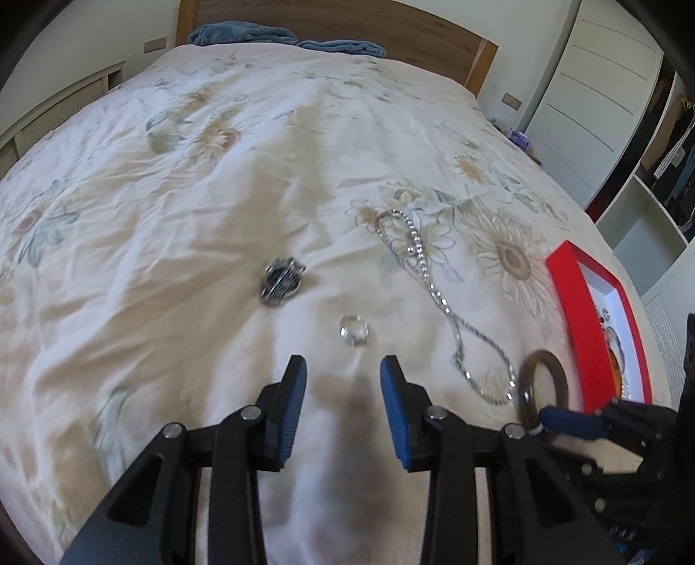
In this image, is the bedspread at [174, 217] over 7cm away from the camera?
Yes
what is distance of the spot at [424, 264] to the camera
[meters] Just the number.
0.201
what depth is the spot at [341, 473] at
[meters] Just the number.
0.109
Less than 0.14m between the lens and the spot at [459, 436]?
Yes
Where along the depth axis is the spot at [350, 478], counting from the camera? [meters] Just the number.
0.108
